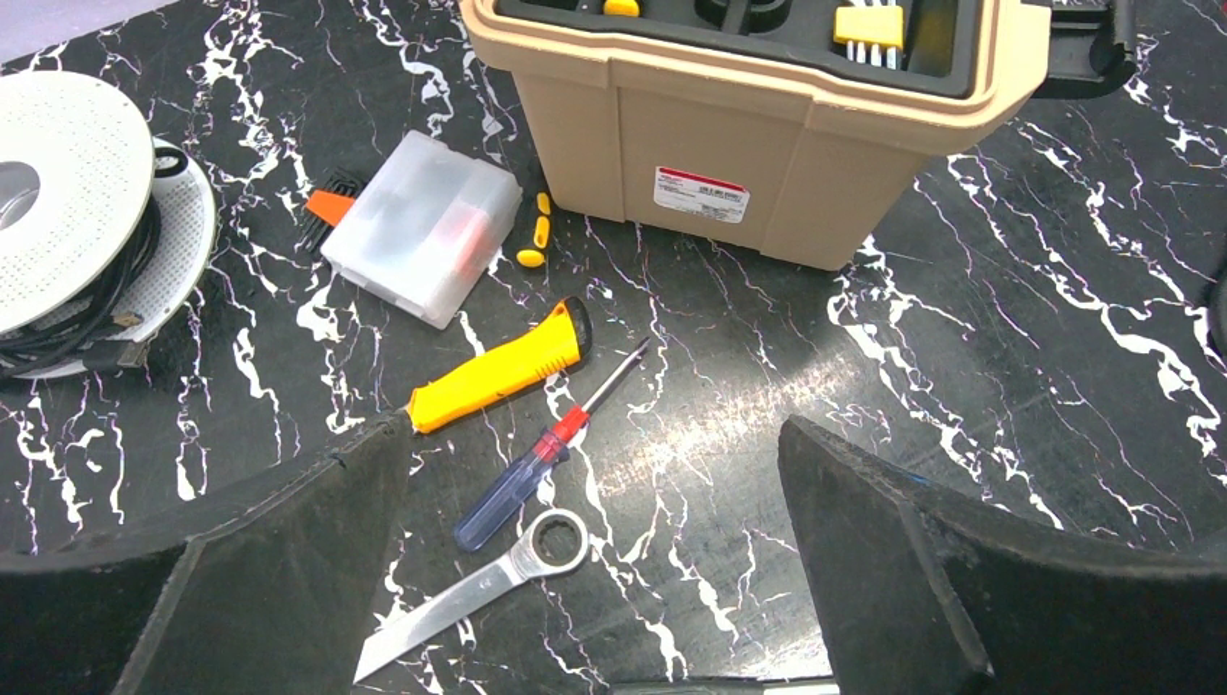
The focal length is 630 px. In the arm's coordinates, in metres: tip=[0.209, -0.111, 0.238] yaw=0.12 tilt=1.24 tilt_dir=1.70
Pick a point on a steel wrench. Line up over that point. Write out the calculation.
Steel wrench: at (478, 588)
Spot straight below the gripper: (615, 523)
Error right in the picture: about -0.077 m
Error up in the picture: about -0.036 m
Picture right, in the arm's axes = (cos(yaw), sin(yaw)) = (cos(0.12), sin(0.12)) = (0.993, 0.120)
Picture up, in the arm's axes = (-sin(yaw), cos(yaw)) = (-0.120, 0.993)
Move = error right * picture right + error up * picture up = -0.077 * (0.993, 0.120) + (-0.036) * (-0.120, 0.993) = (-0.072, -0.045) m
Goal = tip + move = (0.209, -0.111) + (-0.072, -0.045) = (0.137, -0.156) m
Distance to move = sqrt((-0.072)^2 + (-0.045)^2) = 0.085 m
Already lined up (within 0.02 m)? 0.085 >= 0.02, so no
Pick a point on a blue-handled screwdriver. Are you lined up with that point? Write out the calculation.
Blue-handled screwdriver: at (541, 456)
Spot straight below the gripper: (615, 523)
Error right in the picture: about -0.042 m
Error up in the picture: about 0.036 m
Picture right, in the arm's axes = (cos(yaw), sin(yaw)) = (cos(0.12), sin(0.12)) = (0.993, 0.120)
Picture up, in the arm's axes = (-sin(yaw), cos(yaw)) = (-0.120, 0.993)
Move = error right * picture right + error up * picture up = -0.042 * (0.993, 0.120) + 0.036 * (-0.120, 0.993) = (-0.046, 0.031) m
Goal = tip + move = (0.209, -0.111) + (-0.046, 0.031) = (0.163, -0.080) m
Distance to move = sqrt((-0.046)^2 + 0.031^2) = 0.055 m
Lined up (within 0.02 m)? 0.055 >= 0.02, so no
